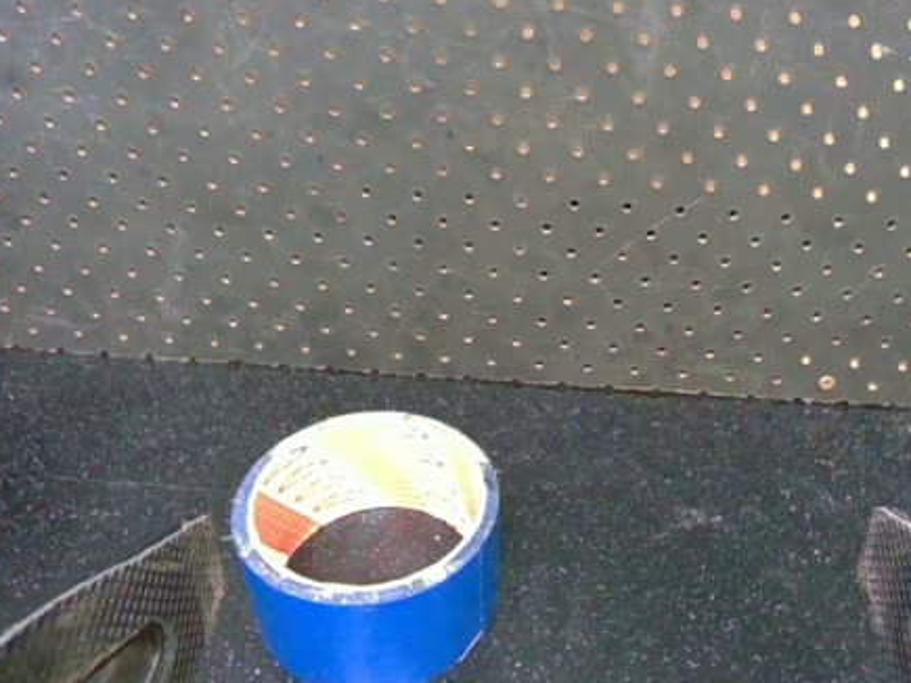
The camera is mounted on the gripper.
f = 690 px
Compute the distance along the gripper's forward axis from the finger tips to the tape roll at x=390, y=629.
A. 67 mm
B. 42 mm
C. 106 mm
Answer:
A.
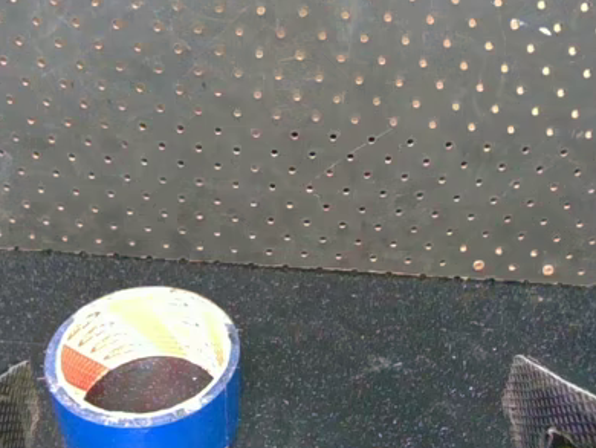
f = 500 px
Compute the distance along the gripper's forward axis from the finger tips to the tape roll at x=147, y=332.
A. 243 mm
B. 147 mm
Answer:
B.
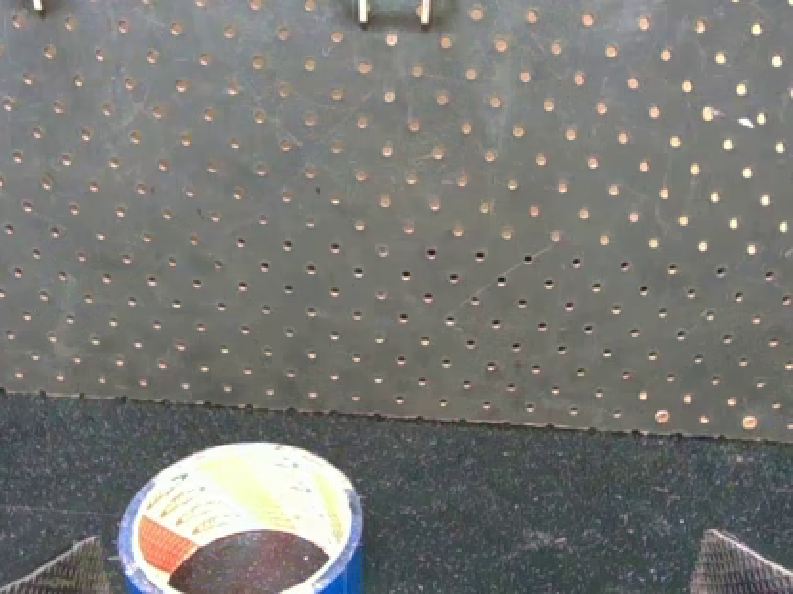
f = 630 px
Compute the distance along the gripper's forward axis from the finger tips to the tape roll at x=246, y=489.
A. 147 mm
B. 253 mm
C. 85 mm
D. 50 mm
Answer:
A.
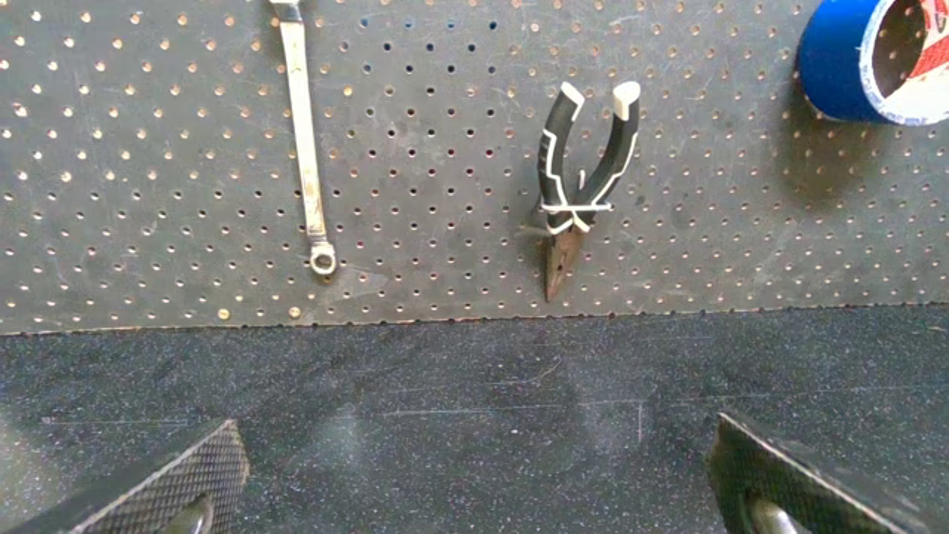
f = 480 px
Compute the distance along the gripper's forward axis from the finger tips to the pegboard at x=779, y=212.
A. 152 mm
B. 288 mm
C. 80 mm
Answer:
B.
